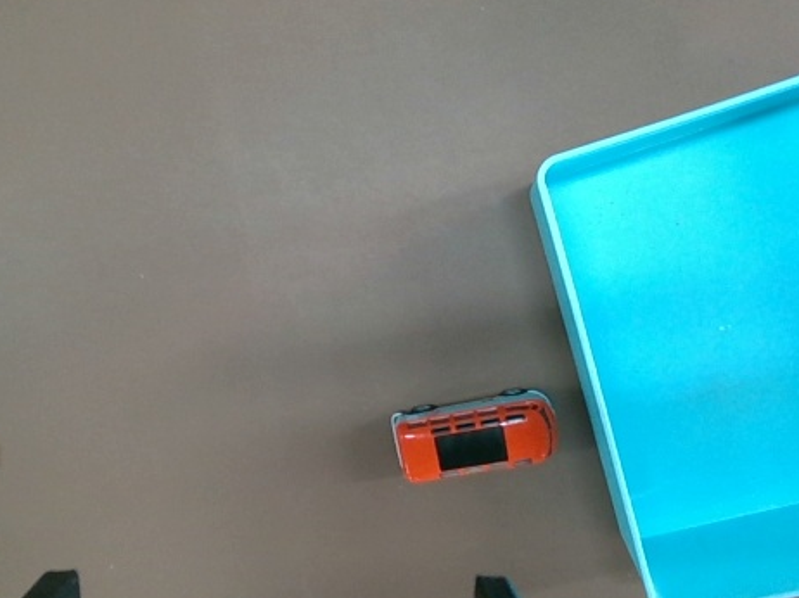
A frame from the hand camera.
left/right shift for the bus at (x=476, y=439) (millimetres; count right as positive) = +123
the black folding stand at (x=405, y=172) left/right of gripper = not in this picture
